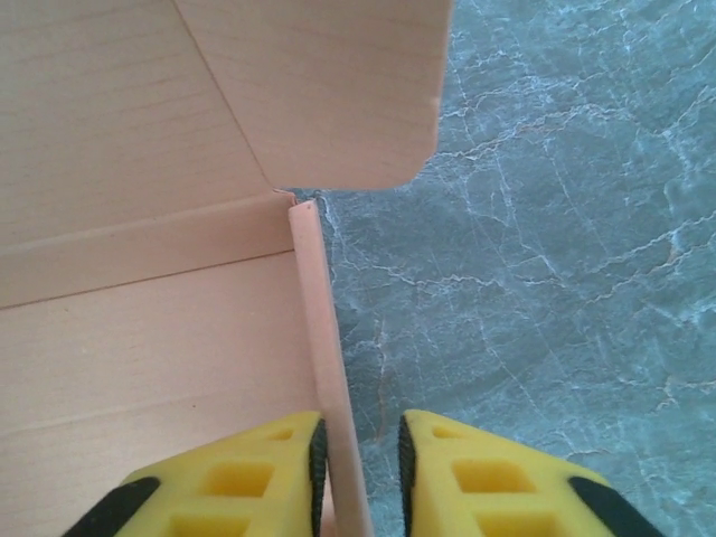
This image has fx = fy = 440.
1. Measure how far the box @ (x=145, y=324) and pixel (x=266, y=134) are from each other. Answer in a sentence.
My estimate is 4.0 inches.
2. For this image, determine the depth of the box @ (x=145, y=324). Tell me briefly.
About 5.9 inches.
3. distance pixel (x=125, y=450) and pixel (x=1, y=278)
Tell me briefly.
About 2.6 inches, straight-line.
